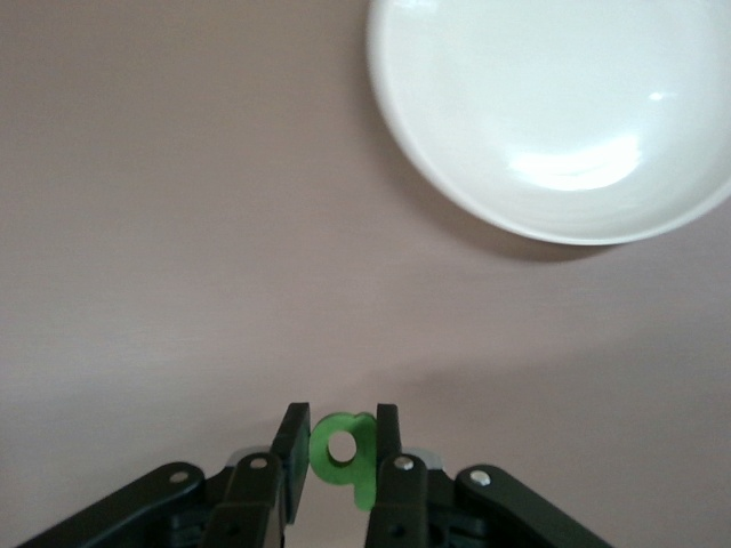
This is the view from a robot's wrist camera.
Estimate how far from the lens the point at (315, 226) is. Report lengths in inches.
9.1in

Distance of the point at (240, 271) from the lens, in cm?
23.0cm

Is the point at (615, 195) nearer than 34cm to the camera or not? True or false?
true

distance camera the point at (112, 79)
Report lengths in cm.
23.9cm

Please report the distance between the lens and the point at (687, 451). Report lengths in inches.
8.7in

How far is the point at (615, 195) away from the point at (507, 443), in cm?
13.7cm

